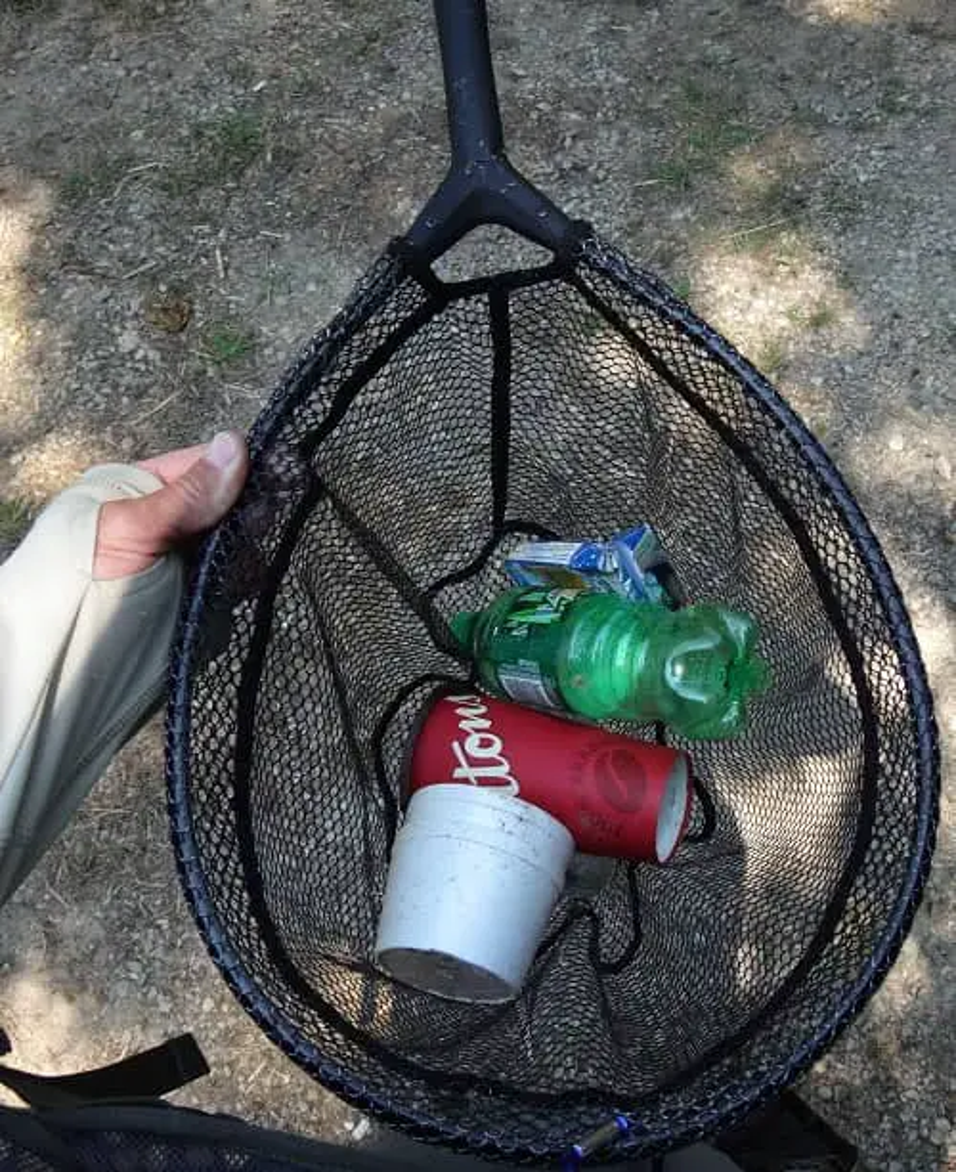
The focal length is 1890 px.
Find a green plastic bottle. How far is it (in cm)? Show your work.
Location: (620, 656)
Edge pixels: (456, 633), (769, 679)
Apparent size = √((769 − 456)² + (679 − 633)²) = 316 px
Actual size ≈ 18.6 cm
Distance = focal length × actual size ÷ apparent size = 1890 × 18.6 ÷ 316 = 111.2 cm
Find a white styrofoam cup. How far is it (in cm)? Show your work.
Location: (469, 891)
Edge pixels: (436, 995), (503, 794)
Apparent size = √((503 − 436)² + (995 − 794)²) = 212 px
Actual size ≈ 11.4 cm
Distance = focal length × actual size ÷ apparent size = 1890 × 11.4 ÷ 212 = 101.6 cm
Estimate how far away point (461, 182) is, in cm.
99.7
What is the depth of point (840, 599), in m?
1.059
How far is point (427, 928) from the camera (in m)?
1.005
